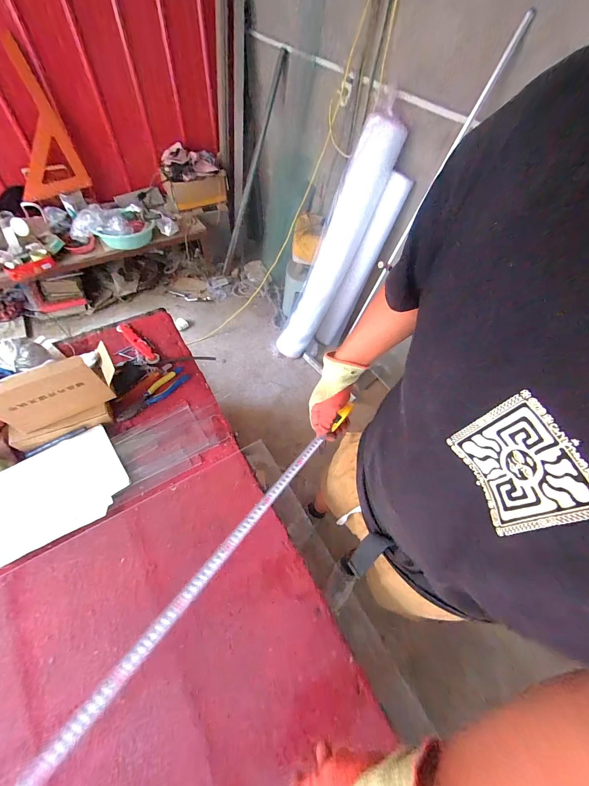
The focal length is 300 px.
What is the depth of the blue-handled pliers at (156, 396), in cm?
73.9
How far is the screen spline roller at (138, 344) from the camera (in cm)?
81.2
